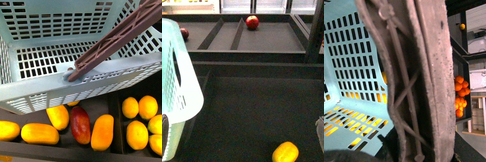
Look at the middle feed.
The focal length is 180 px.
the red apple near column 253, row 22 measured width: 0.10 m.
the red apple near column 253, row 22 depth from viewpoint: 1.32 m.
